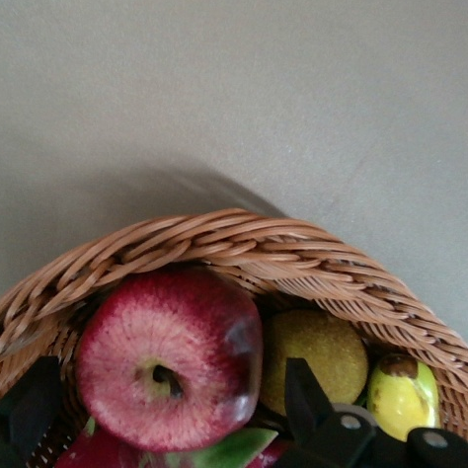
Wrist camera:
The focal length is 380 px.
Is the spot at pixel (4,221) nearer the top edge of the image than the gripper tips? Yes.
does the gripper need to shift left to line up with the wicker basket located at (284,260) No.
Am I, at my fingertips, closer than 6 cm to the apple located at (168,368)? Yes.
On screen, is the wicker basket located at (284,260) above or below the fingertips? Above.
